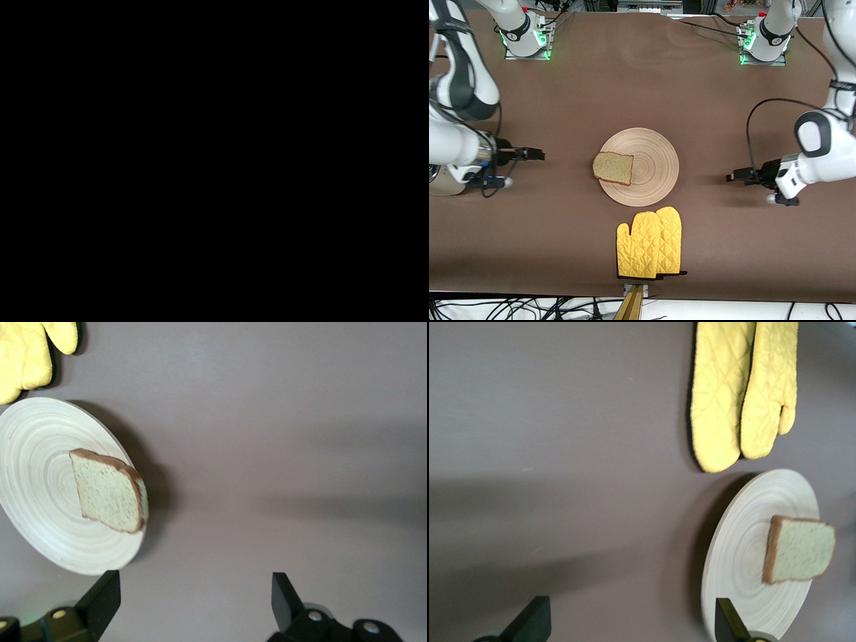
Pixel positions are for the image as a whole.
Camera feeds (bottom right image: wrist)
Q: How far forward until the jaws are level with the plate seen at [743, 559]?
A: That'd be 25.7 centimeters.
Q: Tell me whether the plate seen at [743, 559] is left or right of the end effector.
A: right
